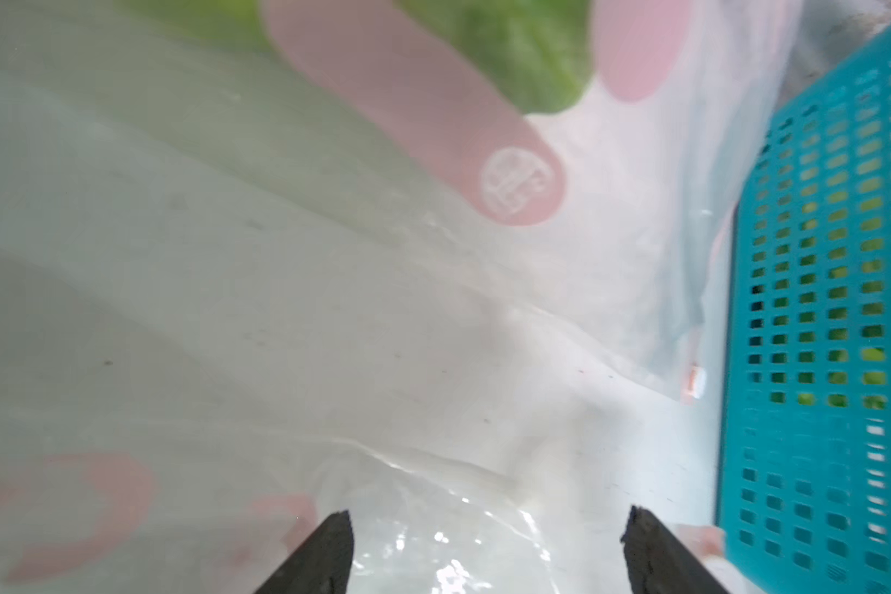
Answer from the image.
Query: how far ahead along the gripper direction is the basket at column 873, row 473
(a) 10.9 cm (b) 5.3 cm (c) 3.7 cm (d) 7.6 cm
Result: b
Query: By how much, and which way, is the basket at column 873, row 473 off to the side of the gripper?
(a) 16.8 cm right (b) 16.8 cm left
Result: a
